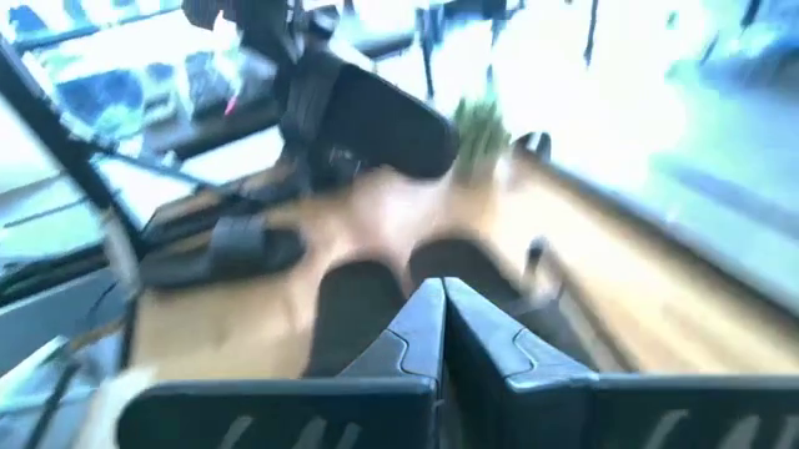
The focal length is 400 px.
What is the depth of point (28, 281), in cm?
71.5
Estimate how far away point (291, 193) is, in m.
0.799
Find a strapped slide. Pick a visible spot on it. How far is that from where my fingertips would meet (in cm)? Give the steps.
Where the fingertips would meet: at (445, 293), depth: about 10.9 cm
Strapped slide: at (251, 250), depth: about 61.6 cm
Ahead = object depth - fingertip depth = 61.6 - 10.9 = 50.7 cm
Right of the fingertips: about -24.8 cm
Down from the fingertips: about 1.9 cm
Straight-line distance = sqrt(ahead^2 + right^2 + down^2) = sqrt(50.7^2 + (-24.8)^2 + 1.9^2) = 56.5 cm
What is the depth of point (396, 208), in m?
0.721
